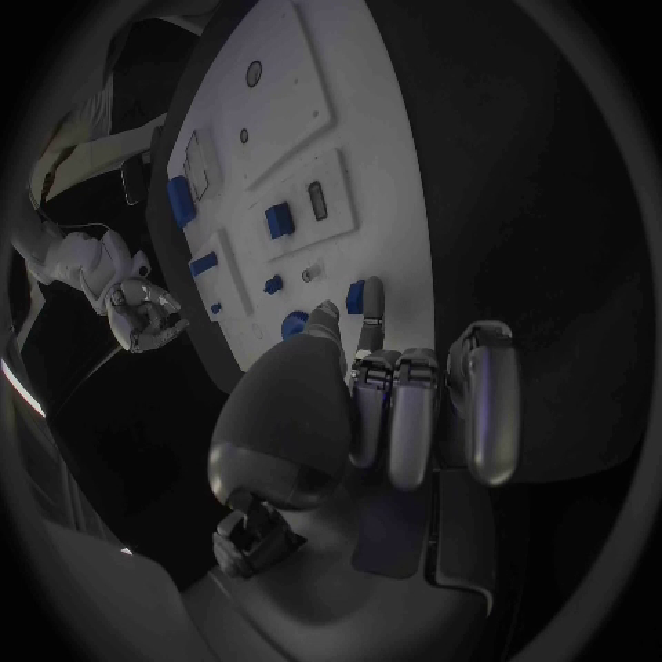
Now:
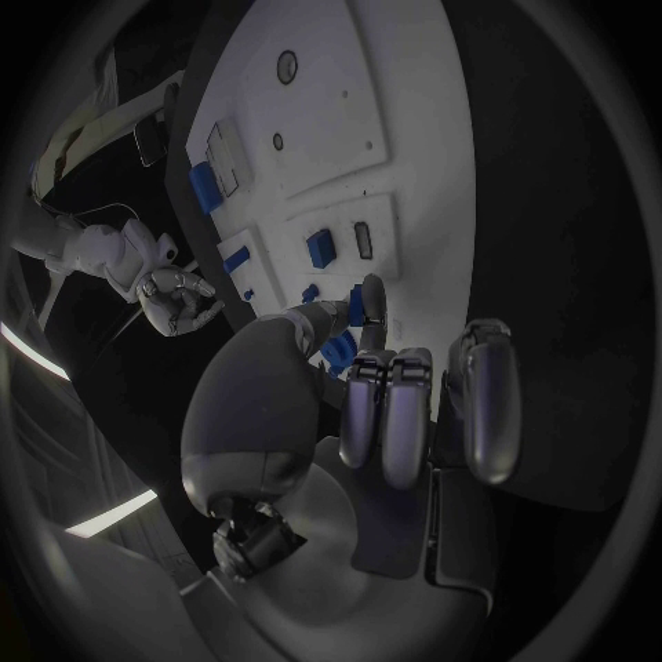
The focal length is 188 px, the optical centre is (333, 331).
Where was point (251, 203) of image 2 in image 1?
[220, 208]
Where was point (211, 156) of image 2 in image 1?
[188, 166]
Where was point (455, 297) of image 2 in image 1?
[412, 231]
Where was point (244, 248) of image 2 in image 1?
[212, 254]
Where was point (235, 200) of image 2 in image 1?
[206, 210]
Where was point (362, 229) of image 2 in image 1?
[315, 190]
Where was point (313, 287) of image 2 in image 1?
[277, 278]
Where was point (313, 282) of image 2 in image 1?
[277, 271]
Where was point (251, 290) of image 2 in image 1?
[219, 303]
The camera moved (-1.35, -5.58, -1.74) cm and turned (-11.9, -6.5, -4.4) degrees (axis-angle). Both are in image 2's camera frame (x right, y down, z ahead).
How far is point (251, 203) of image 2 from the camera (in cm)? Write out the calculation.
In image 1: (220, 208)
Lens distortion: too large to triangulate
Estimated depth ≈ 21.0 cm
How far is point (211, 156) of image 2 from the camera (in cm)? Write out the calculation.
In image 1: (188, 166)
Lens distortion: too large to triangulate
Estimated depth ≈ 17.2 cm
